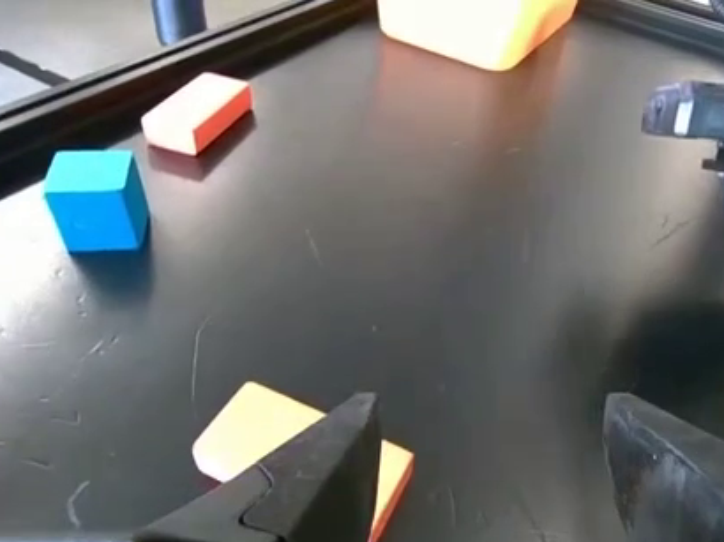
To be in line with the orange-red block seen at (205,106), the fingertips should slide 13.8 centimeters left.
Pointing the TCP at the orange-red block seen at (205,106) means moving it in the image up.
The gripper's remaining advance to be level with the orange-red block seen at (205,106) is 22.4 centimeters.
